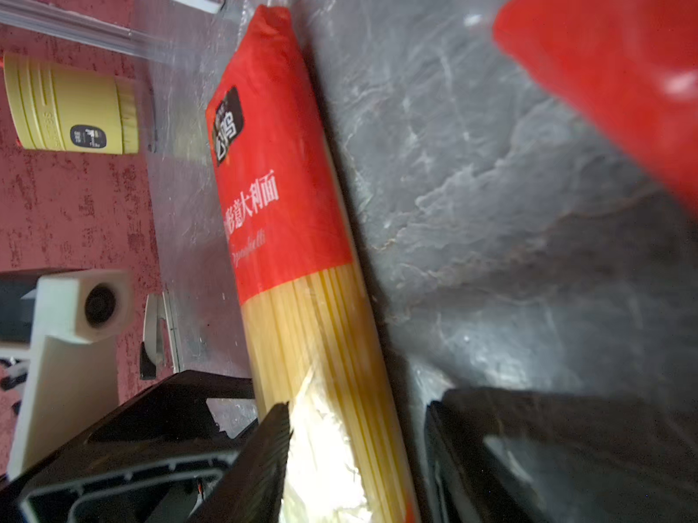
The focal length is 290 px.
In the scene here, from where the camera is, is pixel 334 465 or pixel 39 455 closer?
pixel 334 465

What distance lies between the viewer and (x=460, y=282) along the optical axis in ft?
0.274

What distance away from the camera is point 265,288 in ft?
0.378

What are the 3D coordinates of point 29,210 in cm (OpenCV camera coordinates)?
(-60.8, -9.2, 56.7)

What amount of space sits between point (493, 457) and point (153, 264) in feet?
2.552

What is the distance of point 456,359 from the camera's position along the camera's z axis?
0.088m

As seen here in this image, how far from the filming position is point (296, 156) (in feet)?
0.366

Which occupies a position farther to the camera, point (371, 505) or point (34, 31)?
point (34, 31)

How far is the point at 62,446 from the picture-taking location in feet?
0.466

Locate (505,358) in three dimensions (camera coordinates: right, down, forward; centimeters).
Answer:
(4.1, 2.4, 7.6)

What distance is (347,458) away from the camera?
9.9cm

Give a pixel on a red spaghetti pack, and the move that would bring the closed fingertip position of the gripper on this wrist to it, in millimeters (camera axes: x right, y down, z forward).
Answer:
[284,204], offset (-25, -68, 15)

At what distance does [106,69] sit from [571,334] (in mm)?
913

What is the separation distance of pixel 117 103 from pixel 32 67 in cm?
8.7

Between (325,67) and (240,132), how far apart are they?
4.4cm

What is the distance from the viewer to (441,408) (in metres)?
0.090

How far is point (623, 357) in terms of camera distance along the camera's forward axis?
0.058m
